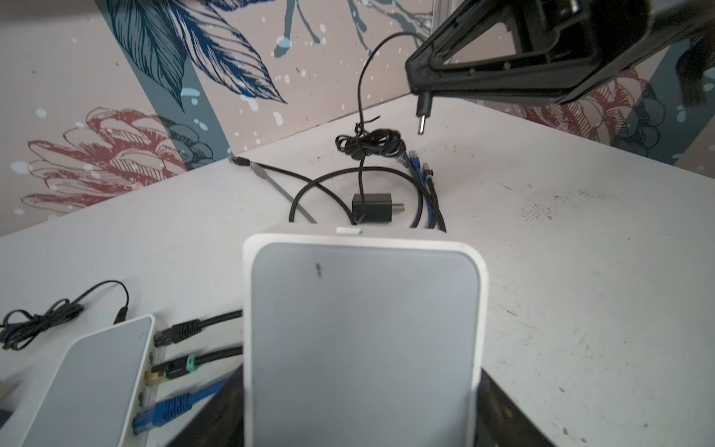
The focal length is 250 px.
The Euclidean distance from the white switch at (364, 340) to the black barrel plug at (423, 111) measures 0.118 metres.
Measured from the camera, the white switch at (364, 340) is 0.069 metres away.
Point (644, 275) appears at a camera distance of 0.246 metres.
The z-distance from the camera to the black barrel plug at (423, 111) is 0.141 metres.
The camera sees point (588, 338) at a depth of 0.209 metres.
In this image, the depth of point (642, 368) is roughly 0.191 metres.
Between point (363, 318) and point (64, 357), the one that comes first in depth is point (363, 318).
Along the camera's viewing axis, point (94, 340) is 0.214 metres out.
